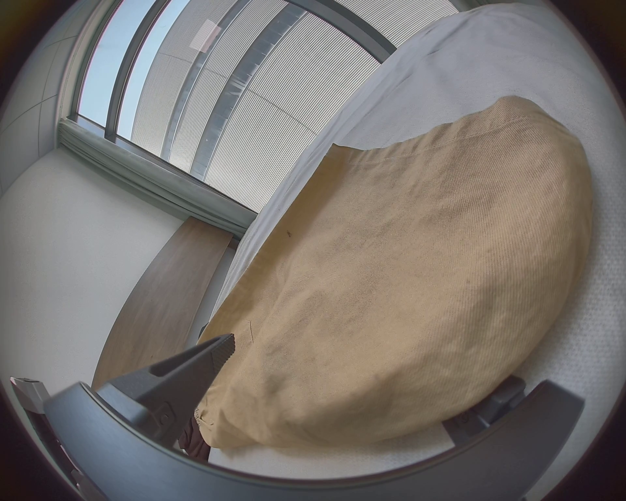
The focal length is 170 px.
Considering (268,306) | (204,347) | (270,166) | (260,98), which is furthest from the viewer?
(270,166)

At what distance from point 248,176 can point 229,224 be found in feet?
1.28

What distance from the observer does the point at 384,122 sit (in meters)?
0.18

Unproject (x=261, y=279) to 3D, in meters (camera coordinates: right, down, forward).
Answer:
(-0.073, 0.041, 0.236)

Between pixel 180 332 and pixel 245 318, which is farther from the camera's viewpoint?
pixel 180 332

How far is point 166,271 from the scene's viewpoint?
32.10 inches

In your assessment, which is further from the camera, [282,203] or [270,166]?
[270,166]

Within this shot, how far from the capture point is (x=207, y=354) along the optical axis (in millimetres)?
61

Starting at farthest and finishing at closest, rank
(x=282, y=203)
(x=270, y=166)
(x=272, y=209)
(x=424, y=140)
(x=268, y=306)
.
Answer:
(x=270, y=166), (x=272, y=209), (x=282, y=203), (x=268, y=306), (x=424, y=140)

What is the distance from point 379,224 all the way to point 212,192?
4.268ft

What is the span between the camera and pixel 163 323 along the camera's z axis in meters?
0.65

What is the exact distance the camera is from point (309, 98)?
770 mm

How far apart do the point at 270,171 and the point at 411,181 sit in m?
1.14

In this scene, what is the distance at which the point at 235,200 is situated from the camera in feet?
3.87

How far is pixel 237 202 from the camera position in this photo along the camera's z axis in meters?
1.18

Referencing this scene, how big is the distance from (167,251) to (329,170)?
46.54 inches

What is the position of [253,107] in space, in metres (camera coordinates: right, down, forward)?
(-0.354, -0.854, 0.794)

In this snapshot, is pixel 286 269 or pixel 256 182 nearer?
pixel 286 269

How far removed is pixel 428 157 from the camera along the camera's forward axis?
8.8 cm

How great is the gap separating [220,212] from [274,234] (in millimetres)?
1114

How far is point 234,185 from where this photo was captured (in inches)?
44.59

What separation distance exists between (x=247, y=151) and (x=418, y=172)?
1.17 meters

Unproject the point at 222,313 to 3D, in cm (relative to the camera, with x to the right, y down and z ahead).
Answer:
(-14.8, 10.2, 24.7)
